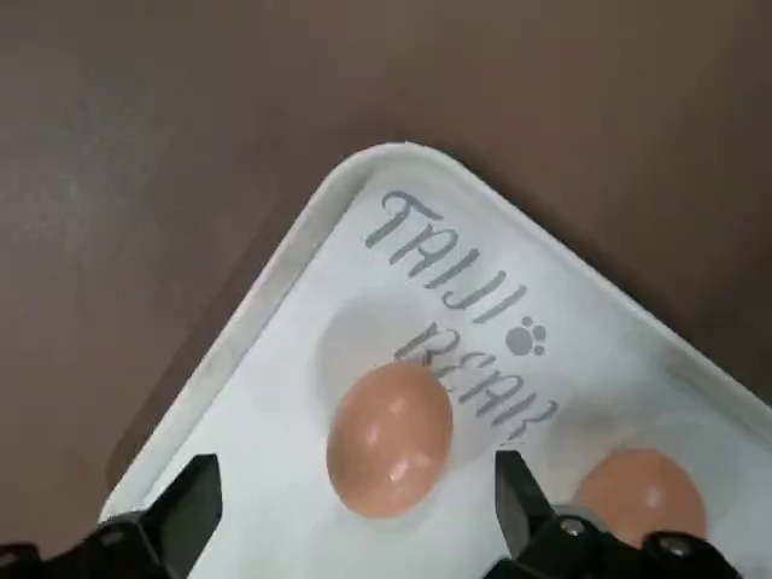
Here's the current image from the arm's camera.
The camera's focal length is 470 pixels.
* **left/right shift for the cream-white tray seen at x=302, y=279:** 2.4 cm left.
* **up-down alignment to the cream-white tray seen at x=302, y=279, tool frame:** 5.6 cm up.
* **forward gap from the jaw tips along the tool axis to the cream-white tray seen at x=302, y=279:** 3.0 cm.
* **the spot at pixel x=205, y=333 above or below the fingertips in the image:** Above.
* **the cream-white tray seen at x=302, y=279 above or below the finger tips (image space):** Above.
